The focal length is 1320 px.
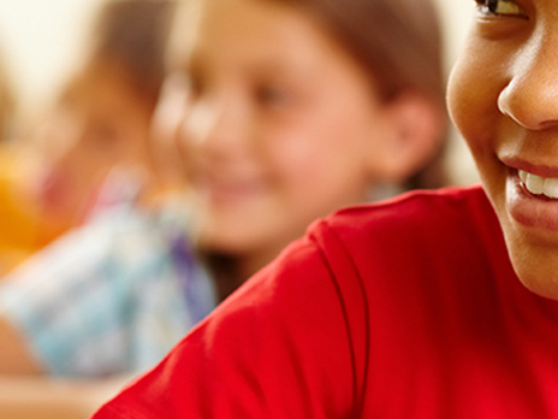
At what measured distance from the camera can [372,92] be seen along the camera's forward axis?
1.48 m

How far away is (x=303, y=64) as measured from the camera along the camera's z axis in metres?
1.41

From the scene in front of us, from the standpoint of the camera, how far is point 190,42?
140 centimetres

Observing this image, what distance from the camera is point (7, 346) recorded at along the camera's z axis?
153 cm

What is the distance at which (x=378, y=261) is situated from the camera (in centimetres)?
71

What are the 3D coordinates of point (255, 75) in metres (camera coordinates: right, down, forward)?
(-0.02, -0.14, 1.39)

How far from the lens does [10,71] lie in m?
3.49

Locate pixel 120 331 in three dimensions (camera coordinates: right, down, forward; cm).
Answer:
(-18, 14, 156)

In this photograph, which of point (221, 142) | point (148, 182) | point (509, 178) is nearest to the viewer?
point (509, 178)

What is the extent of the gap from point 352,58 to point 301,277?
78cm

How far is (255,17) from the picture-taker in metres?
1.39

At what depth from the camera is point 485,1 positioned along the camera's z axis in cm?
66

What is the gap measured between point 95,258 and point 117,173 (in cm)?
52

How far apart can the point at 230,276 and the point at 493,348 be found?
0.80 metres

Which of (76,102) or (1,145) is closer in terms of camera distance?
(76,102)

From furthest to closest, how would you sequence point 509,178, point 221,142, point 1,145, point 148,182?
point 1,145 → point 148,182 → point 221,142 → point 509,178

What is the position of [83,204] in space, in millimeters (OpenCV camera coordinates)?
(-312, -8, 2149)

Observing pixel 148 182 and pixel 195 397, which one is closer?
pixel 195 397

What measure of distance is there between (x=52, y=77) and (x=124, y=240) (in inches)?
78.2

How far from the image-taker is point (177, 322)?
151 centimetres

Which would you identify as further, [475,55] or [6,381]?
[6,381]

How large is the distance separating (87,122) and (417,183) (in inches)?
27.3

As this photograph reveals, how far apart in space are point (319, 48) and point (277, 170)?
0.14 m
